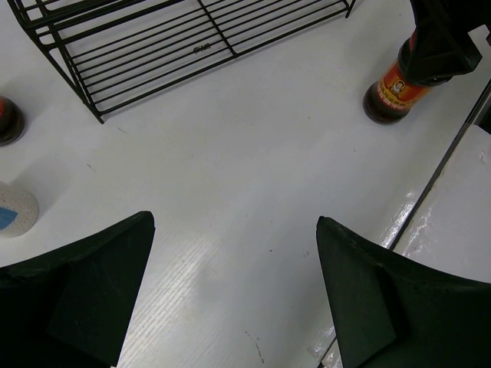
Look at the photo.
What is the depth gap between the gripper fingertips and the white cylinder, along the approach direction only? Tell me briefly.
Approx. 11.3 centimetres.
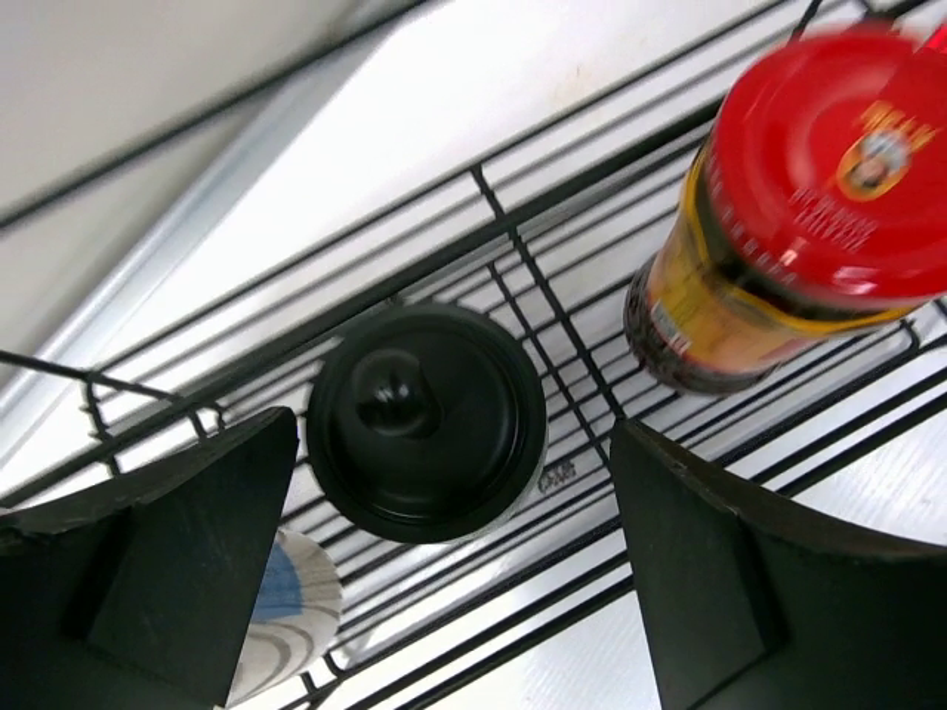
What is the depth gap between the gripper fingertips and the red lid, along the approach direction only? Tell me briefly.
Approx. 2.8 centimetres.
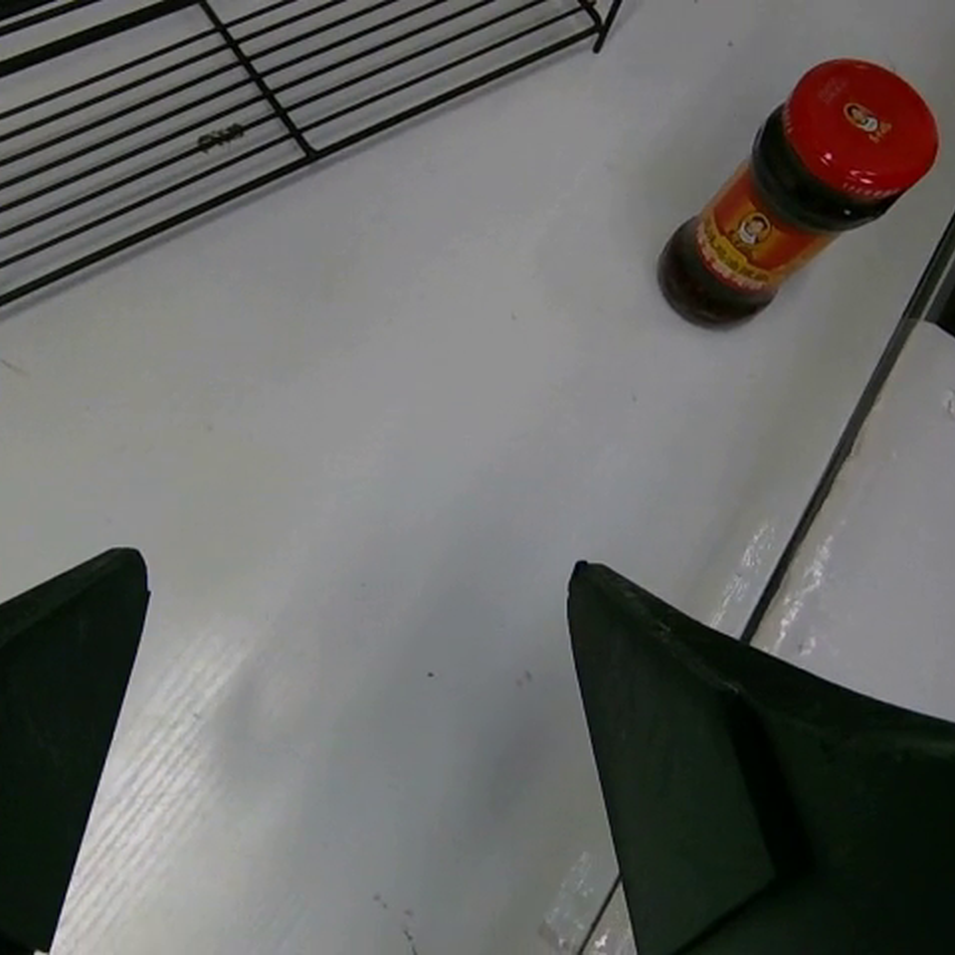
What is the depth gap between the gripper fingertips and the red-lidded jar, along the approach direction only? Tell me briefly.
Approx. 23.0 centimetres.
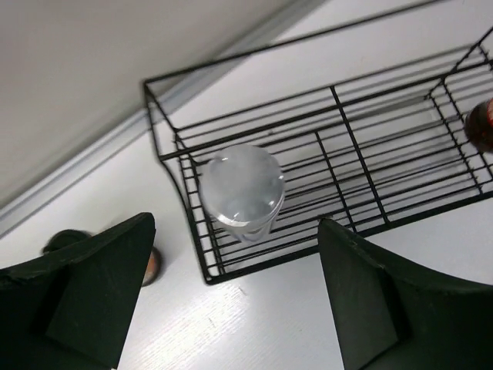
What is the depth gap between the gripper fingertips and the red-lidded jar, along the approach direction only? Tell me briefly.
Approx. 18.3 centimetres.
